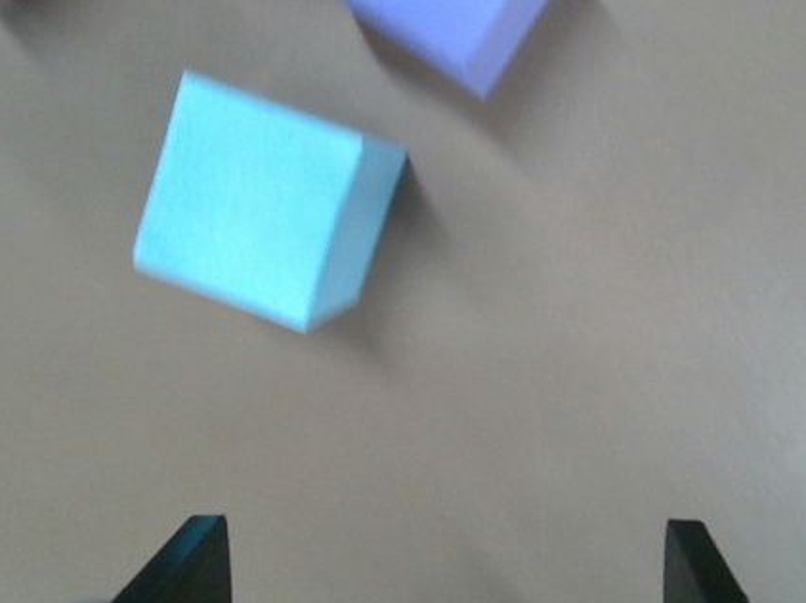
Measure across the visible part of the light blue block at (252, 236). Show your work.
Real span ≈ 6.2 cm
Edges: (229, 303), (297, 113)
Apparent span = sqrt((297 - 229)^2 + (303 - 113)^2) = 202 px
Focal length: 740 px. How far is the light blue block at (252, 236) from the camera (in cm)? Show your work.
Distance from the camera = focal length * real span / apparent span = 740 * 6.2 / 202 = 22.7 cm
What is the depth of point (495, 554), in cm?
29.2
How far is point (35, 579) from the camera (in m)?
0.313
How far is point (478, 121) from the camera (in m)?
0.272
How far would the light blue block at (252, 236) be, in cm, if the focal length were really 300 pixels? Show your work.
Distance from the camera = focal length * real span / apparent span = 300 * 6.2 / 202 = 9.2 cm
